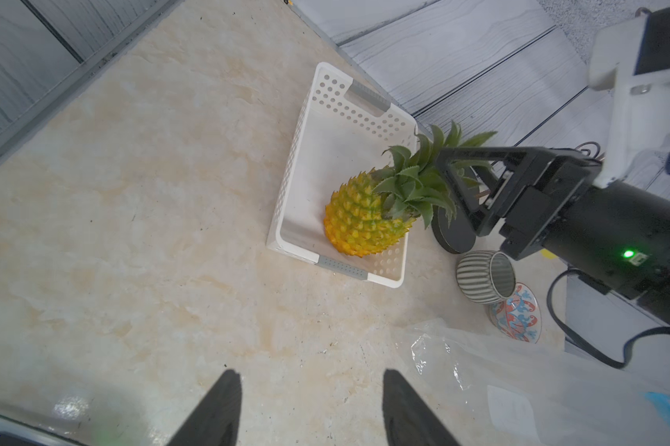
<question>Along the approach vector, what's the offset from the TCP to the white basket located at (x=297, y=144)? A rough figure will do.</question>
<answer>Looks like 0.31m.</answer>
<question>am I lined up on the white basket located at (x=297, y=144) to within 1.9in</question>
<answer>yes</answer>
